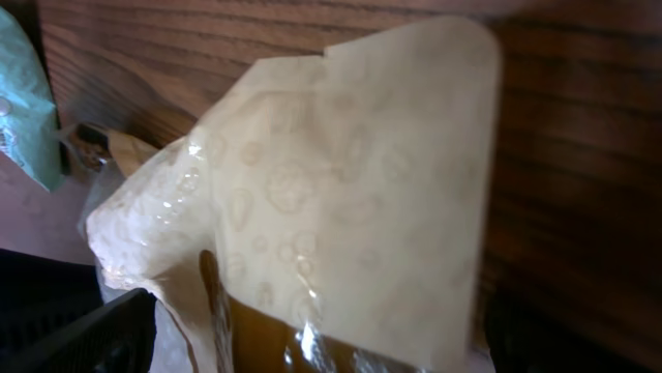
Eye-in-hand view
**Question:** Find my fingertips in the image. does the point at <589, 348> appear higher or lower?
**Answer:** lower

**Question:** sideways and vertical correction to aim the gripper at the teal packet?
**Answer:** left: 18.9 centimeters and up: 1.9 centimeters

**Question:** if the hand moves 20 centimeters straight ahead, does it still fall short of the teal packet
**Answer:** no

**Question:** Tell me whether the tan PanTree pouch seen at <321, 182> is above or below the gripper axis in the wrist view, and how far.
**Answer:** up: 3.6 centimeters

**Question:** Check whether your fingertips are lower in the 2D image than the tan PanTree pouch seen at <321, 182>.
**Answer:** yes

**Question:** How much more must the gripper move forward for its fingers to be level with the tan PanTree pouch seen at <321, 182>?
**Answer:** 0.7 centimeters

